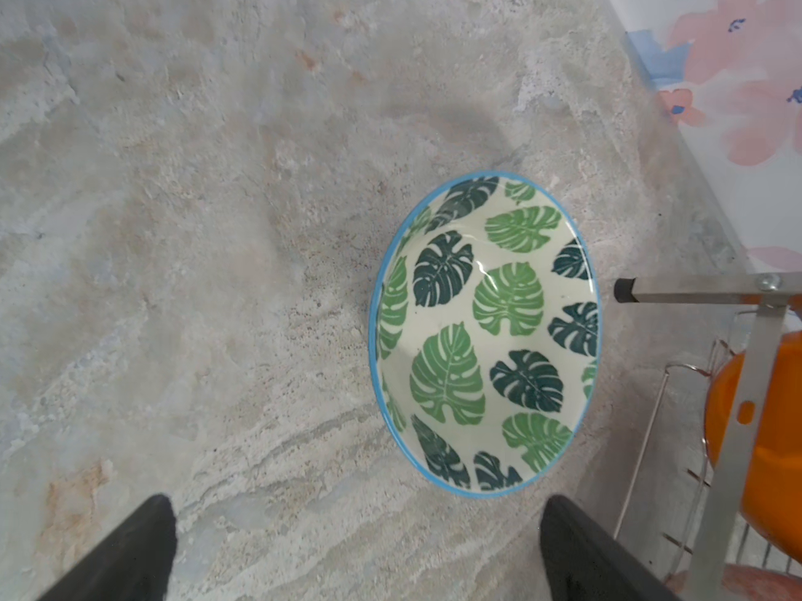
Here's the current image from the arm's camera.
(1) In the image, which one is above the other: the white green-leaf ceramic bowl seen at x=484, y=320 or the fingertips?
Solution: In the image, the white green-leaf ceramic bowl seen at x=484, y=320 is above the fingertips.
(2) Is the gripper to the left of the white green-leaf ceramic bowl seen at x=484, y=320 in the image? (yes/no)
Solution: yes
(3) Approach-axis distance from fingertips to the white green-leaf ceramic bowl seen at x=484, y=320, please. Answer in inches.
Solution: Around 5.0 inches forward.
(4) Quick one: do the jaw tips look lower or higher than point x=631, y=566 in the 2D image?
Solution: In the 2D image, the jaw tips appear higher than point x=631, y=566.
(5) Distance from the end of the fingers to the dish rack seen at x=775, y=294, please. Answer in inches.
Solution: About 9.6 inches straight-line.
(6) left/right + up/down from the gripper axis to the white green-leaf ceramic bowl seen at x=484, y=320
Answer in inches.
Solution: The gripper should go 2.7 inches right and 1.2 inches down.
